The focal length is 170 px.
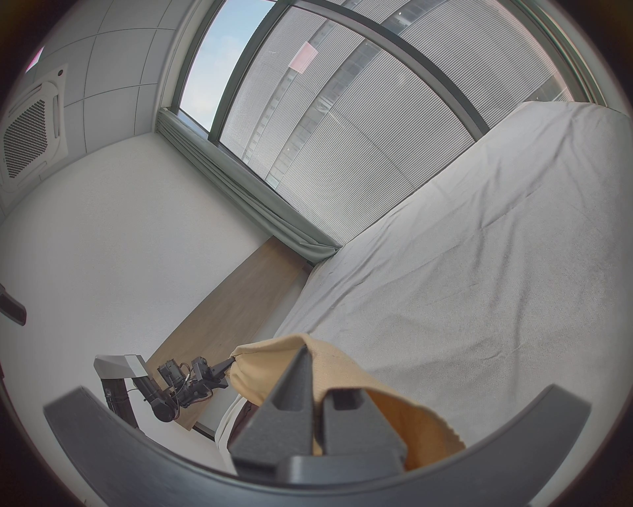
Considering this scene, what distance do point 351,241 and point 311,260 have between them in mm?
391

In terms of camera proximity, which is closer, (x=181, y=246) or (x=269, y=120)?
(x=181, y=246)

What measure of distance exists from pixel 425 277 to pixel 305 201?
3.856ft

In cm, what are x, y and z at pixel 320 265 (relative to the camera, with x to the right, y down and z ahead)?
(3.6, 9.7, 140.0)

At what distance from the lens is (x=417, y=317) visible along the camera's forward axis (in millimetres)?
337

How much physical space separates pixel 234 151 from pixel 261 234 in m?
0.857

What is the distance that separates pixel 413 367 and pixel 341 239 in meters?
1.239

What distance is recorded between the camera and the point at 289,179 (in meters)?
1.346

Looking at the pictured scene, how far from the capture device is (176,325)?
0.763 m

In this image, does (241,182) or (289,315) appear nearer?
(289,315)

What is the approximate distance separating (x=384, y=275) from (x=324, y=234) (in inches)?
33.36

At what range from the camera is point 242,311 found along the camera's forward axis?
3.368ft

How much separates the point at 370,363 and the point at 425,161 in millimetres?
1176

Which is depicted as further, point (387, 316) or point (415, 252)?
point (415, 252)

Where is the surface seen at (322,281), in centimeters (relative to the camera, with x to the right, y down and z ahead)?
(4.2, 17.2, 107.8)

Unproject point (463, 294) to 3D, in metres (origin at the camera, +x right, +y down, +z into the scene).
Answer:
(0.298, 0.082, 0.273)

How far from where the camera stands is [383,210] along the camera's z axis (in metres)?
1.186

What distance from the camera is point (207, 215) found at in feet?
4.140

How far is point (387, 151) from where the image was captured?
38.41 inches

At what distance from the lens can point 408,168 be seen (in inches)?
38.35

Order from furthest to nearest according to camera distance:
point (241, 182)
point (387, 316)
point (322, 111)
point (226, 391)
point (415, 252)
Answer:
point (241, 182) > point (322, 111) > point (226, 391) > point (415, 252) > point (387, 316)

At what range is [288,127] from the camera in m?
1.110

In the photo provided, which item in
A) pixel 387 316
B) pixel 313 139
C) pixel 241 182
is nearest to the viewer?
pixel 387 316
